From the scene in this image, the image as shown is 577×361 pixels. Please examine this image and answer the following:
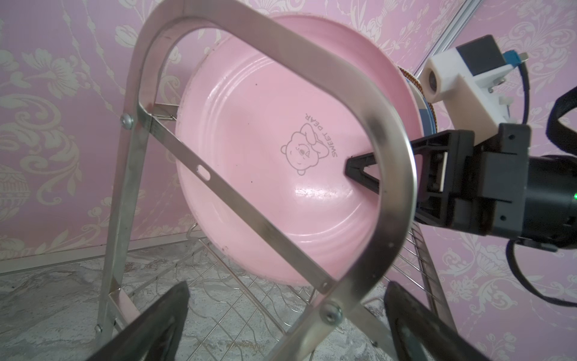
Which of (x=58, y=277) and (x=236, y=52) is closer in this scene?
(x=236, y=52)

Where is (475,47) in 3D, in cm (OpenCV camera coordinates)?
(15.2, -9.7, 16.2)

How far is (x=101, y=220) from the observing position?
0.365m

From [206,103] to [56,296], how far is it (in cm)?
37.2

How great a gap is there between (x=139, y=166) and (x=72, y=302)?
0.316 m

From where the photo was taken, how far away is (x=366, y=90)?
6.9 centimetres

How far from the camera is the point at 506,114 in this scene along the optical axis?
0.147 metres

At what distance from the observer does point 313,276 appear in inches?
4.13

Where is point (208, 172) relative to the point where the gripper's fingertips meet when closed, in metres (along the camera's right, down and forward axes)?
(-0.050, -0.053, 0.039)

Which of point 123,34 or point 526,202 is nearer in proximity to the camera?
point 526,202

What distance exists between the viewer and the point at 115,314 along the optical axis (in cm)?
19.8

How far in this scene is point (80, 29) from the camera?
22.8cm

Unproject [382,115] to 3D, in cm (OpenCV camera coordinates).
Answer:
(3.3, -2.0, 6.9)

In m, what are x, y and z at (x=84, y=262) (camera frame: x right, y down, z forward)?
(-0.344, 0.136, 0.344)

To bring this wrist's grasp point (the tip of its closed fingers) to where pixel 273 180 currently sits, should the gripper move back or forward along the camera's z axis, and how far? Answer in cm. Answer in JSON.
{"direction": "forward", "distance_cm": 8.9}

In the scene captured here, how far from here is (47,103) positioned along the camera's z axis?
245 mm

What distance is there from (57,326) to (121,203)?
27.5 centimetres

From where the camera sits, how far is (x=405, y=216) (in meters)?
0.073

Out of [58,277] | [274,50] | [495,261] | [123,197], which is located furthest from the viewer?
[495,261]

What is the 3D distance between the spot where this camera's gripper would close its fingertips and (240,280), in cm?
40.2

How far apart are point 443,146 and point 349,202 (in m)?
0.083

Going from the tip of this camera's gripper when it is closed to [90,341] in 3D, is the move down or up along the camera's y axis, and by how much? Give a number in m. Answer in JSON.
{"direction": "down", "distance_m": 0.160}

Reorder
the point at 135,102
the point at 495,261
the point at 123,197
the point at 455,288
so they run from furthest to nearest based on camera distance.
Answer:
1. the point at 455,288
2. the point at 495,261
3. the point at 123,197
4. the point at 135,102

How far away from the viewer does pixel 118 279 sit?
19.9 centimetres

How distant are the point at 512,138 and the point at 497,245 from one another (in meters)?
0.677

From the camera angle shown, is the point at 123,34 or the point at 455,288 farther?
the point at 455,288

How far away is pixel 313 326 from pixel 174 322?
0.205 ft
